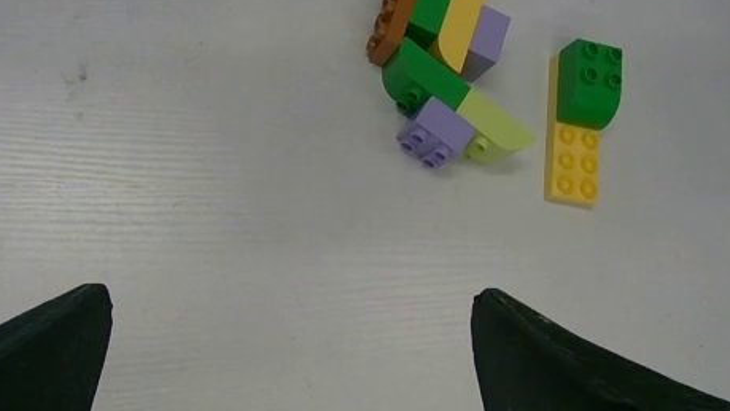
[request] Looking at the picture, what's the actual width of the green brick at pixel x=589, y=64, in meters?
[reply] It measures about 0.035 meters.
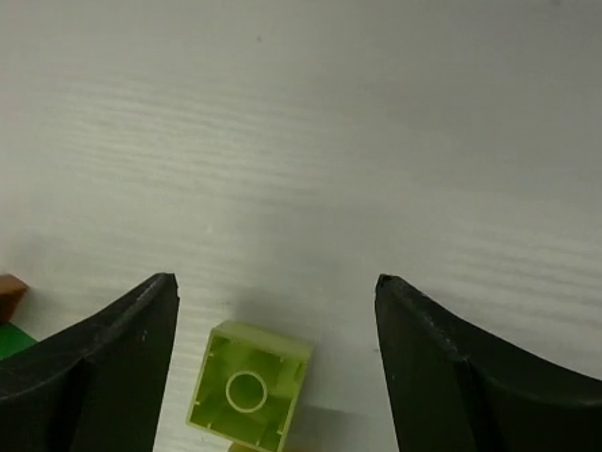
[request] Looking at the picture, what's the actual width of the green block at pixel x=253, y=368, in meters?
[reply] It measures about 0.031 meters.
